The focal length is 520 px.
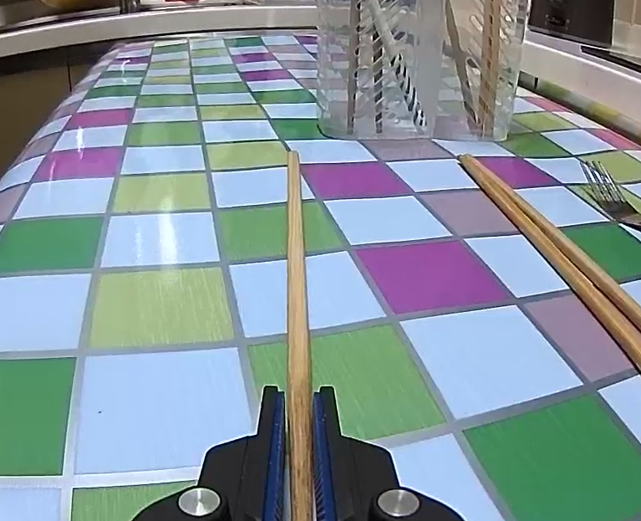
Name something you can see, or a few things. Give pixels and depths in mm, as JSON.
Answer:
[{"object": "counter", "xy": [150, 382], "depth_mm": 140}, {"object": "single chopstick", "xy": [296, 298], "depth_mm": 179}]

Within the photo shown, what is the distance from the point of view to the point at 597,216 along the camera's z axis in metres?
0.253

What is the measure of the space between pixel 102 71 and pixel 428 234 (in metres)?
0.479

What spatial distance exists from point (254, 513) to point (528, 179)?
0.888 feet

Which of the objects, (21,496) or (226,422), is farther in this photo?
(226,422)

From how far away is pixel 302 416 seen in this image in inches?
5.04

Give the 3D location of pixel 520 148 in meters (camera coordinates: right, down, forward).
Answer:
(0.145, -0.081, 0.347)

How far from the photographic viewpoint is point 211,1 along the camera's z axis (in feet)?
3.933

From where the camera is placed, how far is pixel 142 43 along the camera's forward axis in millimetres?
715

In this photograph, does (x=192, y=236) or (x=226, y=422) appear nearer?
(x=226, y=422)

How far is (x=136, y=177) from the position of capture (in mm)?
264

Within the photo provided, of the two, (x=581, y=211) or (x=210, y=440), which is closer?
(x=210, y=440)

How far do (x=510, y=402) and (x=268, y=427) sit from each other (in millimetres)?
76

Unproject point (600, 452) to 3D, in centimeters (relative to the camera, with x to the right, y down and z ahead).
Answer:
(7.9, 5.3, 12.1)

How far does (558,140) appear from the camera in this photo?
365 mm

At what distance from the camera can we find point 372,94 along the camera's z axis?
0.328 metres

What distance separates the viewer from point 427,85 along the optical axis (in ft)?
1.090

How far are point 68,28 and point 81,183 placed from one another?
26.45 inches
